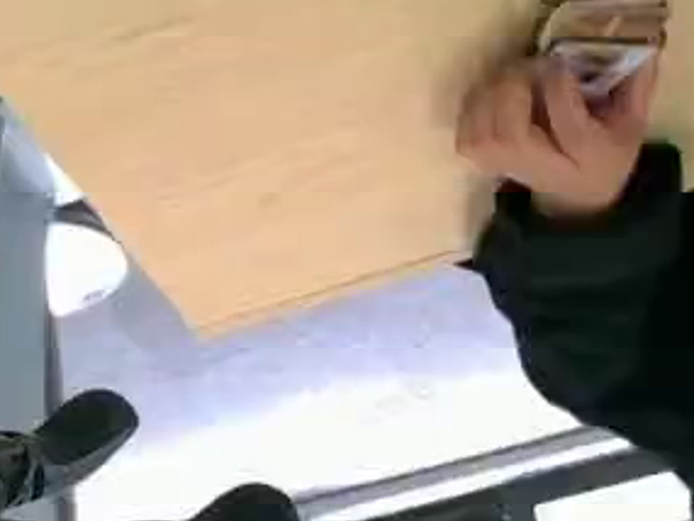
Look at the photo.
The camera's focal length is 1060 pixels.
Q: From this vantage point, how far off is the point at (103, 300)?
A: 2.114 m
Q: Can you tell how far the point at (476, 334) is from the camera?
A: 2.607 m
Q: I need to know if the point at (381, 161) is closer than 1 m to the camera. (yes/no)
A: yes
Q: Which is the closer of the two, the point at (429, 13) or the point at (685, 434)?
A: the point at (429, 13)
